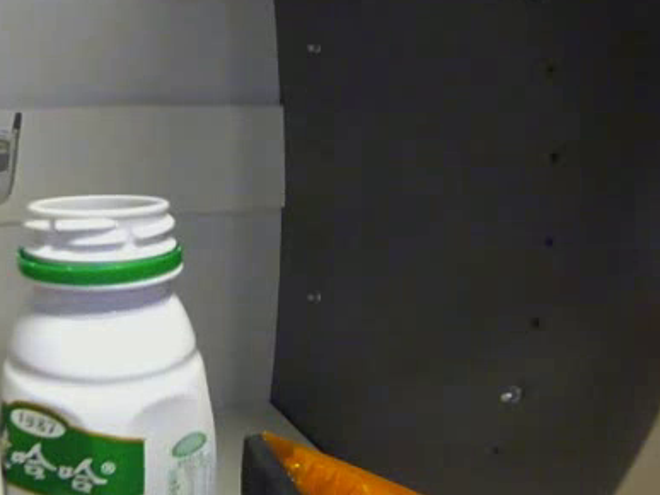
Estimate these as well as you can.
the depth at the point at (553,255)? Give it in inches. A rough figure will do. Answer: The camera is 7 inches from the point at (553,255).
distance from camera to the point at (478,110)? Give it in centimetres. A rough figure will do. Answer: Roughly 20 centimetres.
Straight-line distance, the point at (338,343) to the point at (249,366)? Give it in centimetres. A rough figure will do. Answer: I'd say 10 centimetres.
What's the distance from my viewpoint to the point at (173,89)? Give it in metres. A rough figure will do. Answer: I'd estimate 0.31 metres.
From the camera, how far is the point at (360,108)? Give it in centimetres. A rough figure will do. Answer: Somewhere near 27 centimetres.
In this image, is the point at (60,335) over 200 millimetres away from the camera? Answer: No
